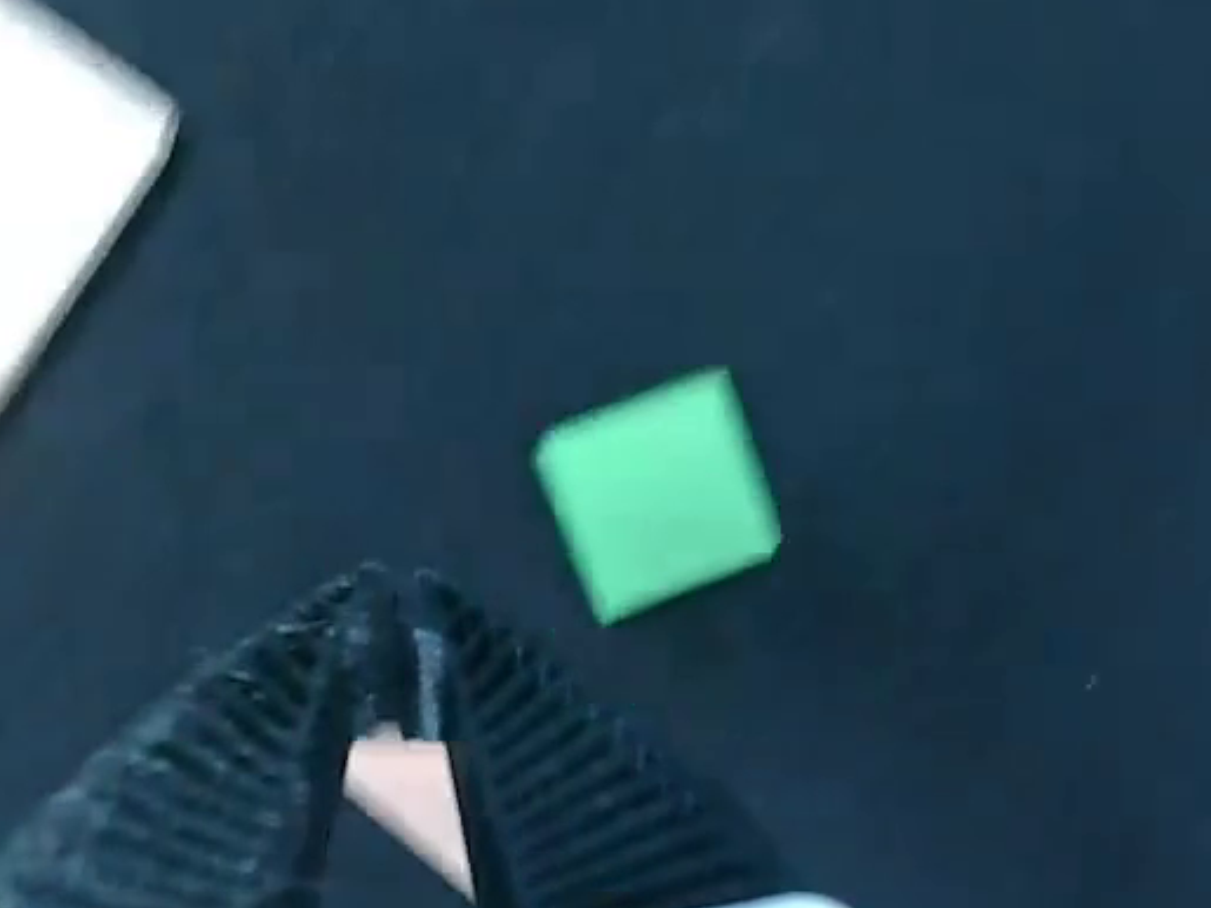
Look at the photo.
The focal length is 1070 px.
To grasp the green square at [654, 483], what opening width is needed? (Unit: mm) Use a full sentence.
The width of the green square at [654, 483] is 40 mm.
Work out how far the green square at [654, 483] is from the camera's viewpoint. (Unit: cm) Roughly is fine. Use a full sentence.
The estimated depth of the green square at [654, 483] from the camera is 20 cm.
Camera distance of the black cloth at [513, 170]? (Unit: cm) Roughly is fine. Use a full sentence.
The distance from the camera to the black cloth at [513, 170] is 19 cm.
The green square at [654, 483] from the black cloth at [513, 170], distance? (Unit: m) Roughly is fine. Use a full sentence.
Between the green square at [654, 483] and the black cloth at [513, 170], the distance is 0.06 m.
